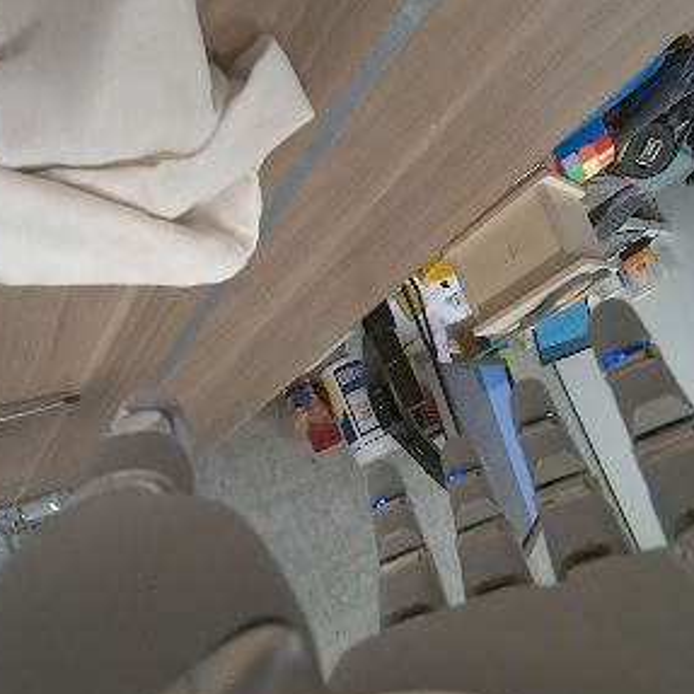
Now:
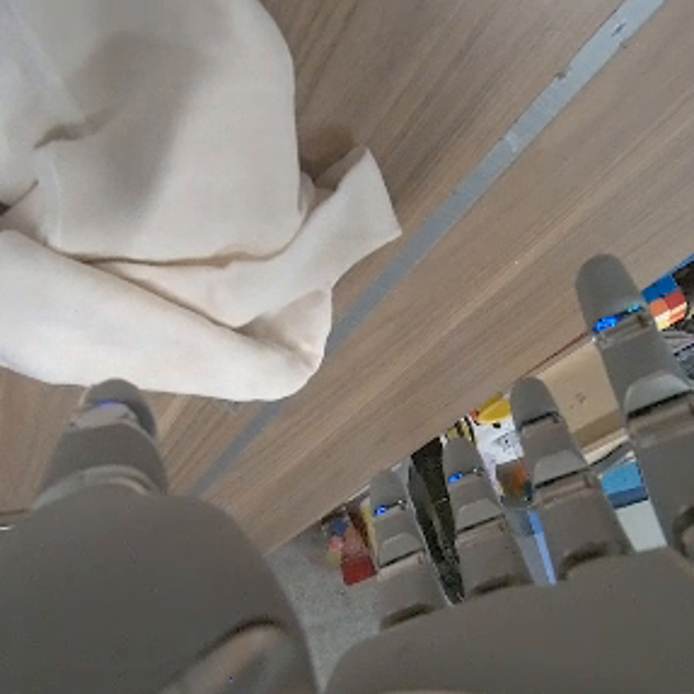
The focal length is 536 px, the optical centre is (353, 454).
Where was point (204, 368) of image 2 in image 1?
[149, 260]
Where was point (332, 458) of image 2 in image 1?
[284, 331]
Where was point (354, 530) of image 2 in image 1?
[317, 401]
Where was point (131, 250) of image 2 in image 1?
[68, 157]
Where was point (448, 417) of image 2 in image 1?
[394, 280]
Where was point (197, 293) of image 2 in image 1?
[133, 191]
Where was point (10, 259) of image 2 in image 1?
out of view
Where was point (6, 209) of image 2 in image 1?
out of view
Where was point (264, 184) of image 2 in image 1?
[180, 88]
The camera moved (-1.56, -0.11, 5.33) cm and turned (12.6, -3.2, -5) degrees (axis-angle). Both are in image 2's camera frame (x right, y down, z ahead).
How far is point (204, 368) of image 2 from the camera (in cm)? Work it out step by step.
Same point in image 1: (149, 260)
Lens distortion: small, but non-square pixels can throw off triangulation
Depth ≈ 26.5 cm
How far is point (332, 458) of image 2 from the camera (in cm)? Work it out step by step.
Same point in image 1: (284, 331)
Lens distortion: small, but non-square pixels can throw off triangulation
Depth ≈ 57.8 cm
